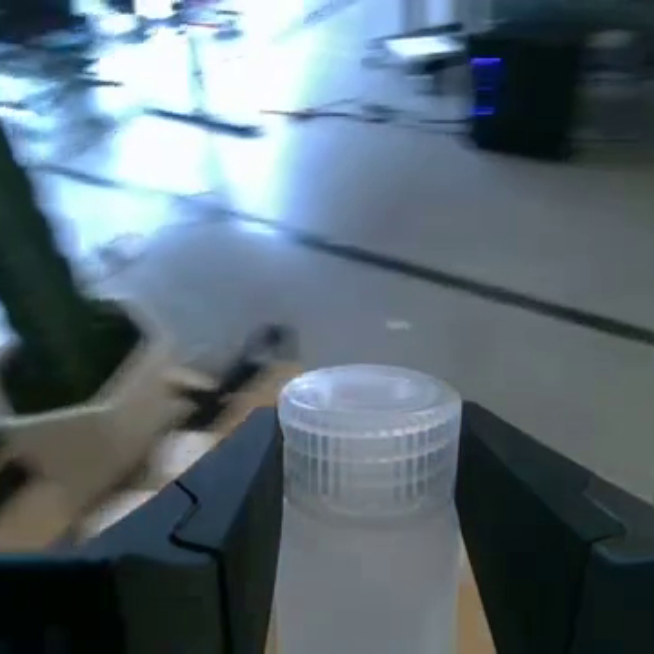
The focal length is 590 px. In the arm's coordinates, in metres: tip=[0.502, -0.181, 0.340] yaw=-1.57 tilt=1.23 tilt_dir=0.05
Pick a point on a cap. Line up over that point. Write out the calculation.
Cap: pixel (367, 445)
Going straight down, the gripper lands at: (371, 428)
Error right in the image ~ -0.001 m
Error up in the image ~ -0.015 m
Image right, in the arm's axes = (cos(yaw), sin(yaw)) = (cos(-1.57), sin(-1.57)) = (0.001, -1.000)
Image up, in the arm's axes = (-sin(yaw), cos(yaw)) = (1.000, 0.001)
Move = error right * image right + error up * image up = -0.001 * (0.001, -1.000) + (-0.015) * (1.000, 0.001) = (-0.015, 0.001) m
Goal = tip + move = (0.502, -0.181) + (-0.015, 0.001) = (0.487, -0.180) m
Length of the move = sqrt((-0.015)**2 + 0.001**2) = 0.015 m
Lined up before the move (within 0.02 m)? 0.015 < 0.02, so yes
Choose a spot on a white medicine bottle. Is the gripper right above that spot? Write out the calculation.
White medicine bottle: pixel (367, 518)
Going straight down, the gripper lands at: (371, 428)
Error right in the image ~ -0.002 m
Error up in the image ~ -0.020 m
Image right, in the arm's axes = (cos(yaw), sin(yaw)) = (cos(-1.57), sin(-1.57)) = (0.001, -1.000)
Image up, in the arm's axes = (-sin(yaw), cos(yaw)) = (1.000, 0.001)
Move = error right * image right + error up * image up = -0.002 * (0.001, -1.000) + (-0.020) * (1.000, 0.001) = (-0.020, 0.002) m
Goal = tip + move = (0.502, -0.181) + (-0.020, 0.002) = (0.482, -0.179) m
Length of the move = sqrt((-0.020)**2 + 0.002**2) = 0.02010 m
Lined up (within 0.02 m)? 0.02010 >= 0.02, so no
